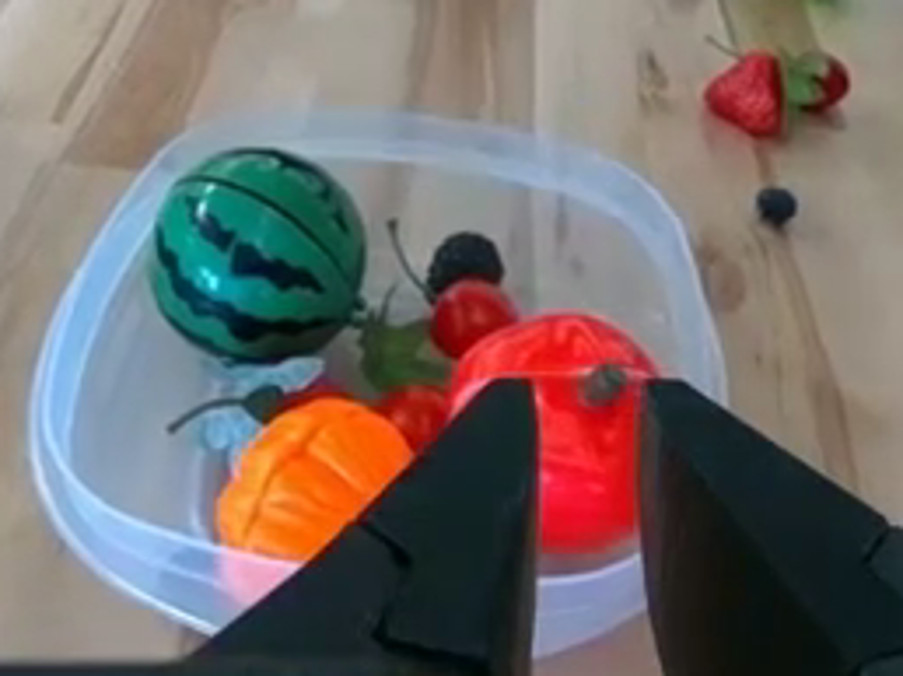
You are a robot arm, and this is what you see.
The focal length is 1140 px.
For someone facing the camera, would it be right to tell them the striped green ball is on their left compared to the dark berry? No
Sorting items by how far they are from the camera, closest first, does the small strawberry at (743, 92) come after the striped green ball? Yes
If the camera turned toward the dark berry and badly overshot, from which edge of the view would the dark berry leave, left or right? Left
If the photo were a map with north at the top, would the dark berry be north of the small strawberry at (743, 92)? No
If this photo were rotated a quarter turn counterclockwise, would the small strawberry at (743, 92) end up below or above the striped green ball? Above
Would turning the camera right swing it away from or toward the small strawberry at (743, 92)? Toward
